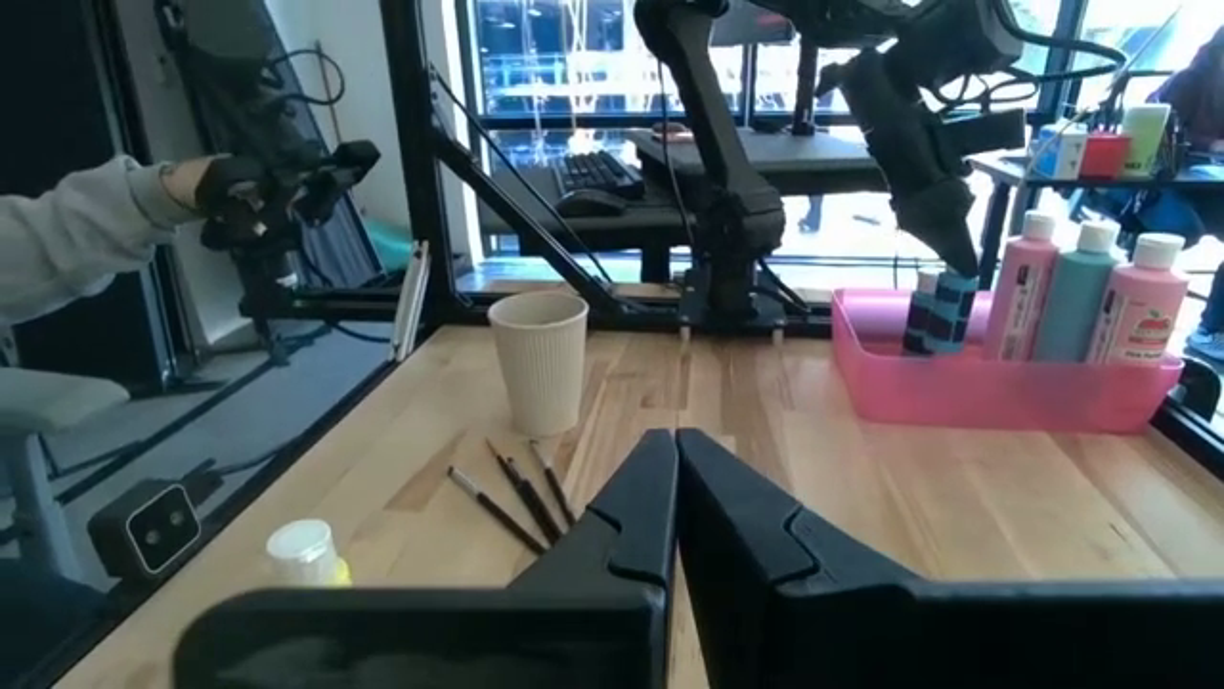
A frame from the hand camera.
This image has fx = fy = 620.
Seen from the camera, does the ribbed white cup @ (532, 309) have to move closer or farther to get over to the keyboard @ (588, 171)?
farther
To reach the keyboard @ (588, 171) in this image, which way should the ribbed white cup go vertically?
up
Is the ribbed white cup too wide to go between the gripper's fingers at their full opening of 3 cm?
Yep
